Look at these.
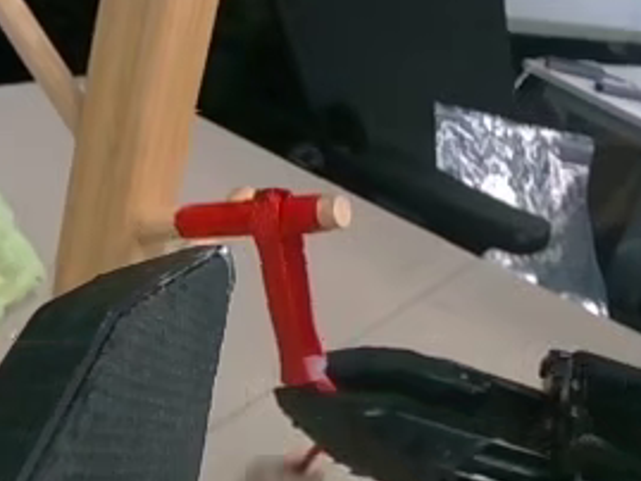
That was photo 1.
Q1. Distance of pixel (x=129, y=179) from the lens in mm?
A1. About 247 mm.

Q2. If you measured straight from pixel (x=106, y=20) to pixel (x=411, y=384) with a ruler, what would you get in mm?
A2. About 126 mm.

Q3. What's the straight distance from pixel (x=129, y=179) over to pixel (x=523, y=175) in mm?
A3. About 1131 mm.

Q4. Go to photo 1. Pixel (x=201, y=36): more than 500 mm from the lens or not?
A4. No.

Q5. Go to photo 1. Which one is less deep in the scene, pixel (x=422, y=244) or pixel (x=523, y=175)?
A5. Pixel (x=422, y=244).

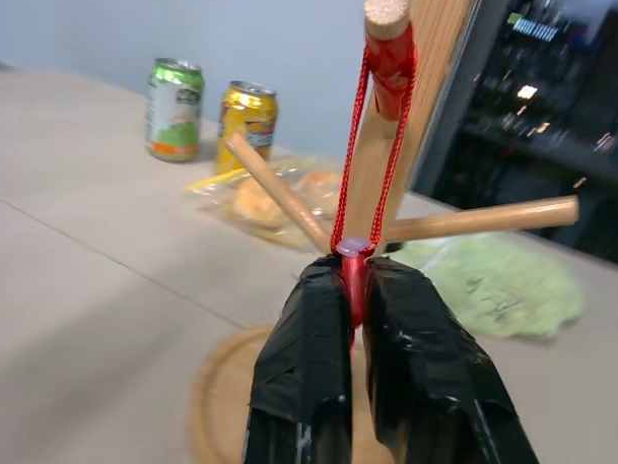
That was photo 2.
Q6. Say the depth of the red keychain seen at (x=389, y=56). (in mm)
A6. About 88 mm.

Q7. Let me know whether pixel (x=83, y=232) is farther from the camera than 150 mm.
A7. Yes.

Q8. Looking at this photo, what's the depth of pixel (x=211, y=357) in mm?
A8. About 250 mm.

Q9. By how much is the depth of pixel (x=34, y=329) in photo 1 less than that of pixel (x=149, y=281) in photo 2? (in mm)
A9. 234 mm.

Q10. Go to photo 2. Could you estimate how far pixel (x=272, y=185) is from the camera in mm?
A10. About 167 mm.

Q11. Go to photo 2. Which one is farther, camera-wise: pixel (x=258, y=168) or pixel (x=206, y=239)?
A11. Pixel (x=206, y=239).

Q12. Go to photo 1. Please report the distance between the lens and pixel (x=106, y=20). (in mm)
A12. About 239 mm.

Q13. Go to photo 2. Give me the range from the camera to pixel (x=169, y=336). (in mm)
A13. About 268 mm.

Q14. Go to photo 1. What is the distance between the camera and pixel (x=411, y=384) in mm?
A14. About 270 mm.

